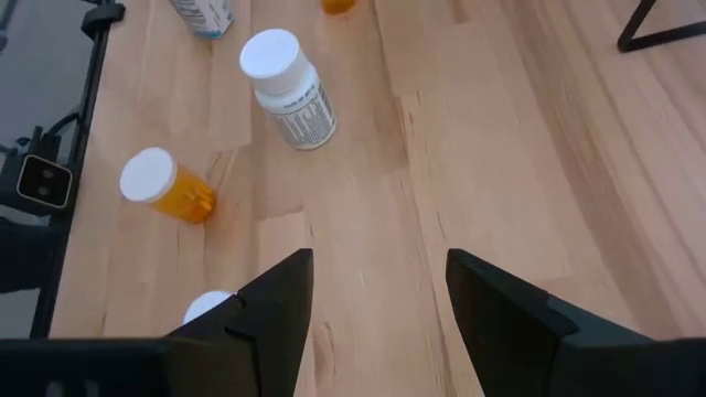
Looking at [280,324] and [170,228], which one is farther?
[170,228]

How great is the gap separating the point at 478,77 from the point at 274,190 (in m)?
0.203

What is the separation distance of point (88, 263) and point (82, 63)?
10.66 inches

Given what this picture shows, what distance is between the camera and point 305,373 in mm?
256

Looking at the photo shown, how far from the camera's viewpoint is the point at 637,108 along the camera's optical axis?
0.271 meters

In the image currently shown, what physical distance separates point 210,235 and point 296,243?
0.081 meters

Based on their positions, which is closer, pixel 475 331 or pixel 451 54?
pixel 475 331

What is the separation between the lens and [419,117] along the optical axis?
310 millimetres

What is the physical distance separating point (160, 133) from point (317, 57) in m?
0.179

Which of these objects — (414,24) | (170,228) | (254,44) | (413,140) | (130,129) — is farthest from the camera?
(130,129)

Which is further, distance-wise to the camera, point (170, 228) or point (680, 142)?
point (170, 228)

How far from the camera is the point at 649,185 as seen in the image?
0.250 m

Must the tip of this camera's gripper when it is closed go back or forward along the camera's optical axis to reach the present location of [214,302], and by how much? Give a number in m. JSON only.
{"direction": "forward", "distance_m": 0.096}

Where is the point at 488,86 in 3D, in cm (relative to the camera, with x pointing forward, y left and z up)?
(30.6, -11.8, 9.7)

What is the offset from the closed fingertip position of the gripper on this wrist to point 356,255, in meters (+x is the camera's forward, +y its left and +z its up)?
(0.169, 0.005, -0.024)

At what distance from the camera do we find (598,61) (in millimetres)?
292

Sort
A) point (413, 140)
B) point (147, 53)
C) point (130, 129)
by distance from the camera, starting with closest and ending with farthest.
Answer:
point (413, 140), point (130, 129), point (147, 53)

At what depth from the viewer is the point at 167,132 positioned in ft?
1.211

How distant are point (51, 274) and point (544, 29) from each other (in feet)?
1.650

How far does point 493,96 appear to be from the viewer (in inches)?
11.86

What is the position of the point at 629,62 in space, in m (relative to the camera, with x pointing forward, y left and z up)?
(0.286, -0.224, 0.110)

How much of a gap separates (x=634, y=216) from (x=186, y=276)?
343 mm

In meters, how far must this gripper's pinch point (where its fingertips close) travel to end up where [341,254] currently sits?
0.174

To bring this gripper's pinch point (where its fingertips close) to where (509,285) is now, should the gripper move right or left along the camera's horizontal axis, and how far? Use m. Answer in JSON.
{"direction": "right", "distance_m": 0.025}

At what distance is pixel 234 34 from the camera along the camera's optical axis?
400 mm

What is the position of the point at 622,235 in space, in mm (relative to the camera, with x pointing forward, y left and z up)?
(242, -185, -24)

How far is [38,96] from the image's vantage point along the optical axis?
43.4cm
